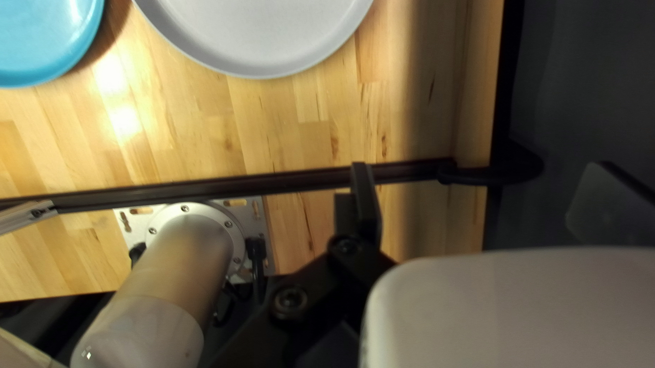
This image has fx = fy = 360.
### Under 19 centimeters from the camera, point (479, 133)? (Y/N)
N

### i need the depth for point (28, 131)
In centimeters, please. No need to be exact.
41 centimeters

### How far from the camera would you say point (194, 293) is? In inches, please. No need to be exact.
13 inches

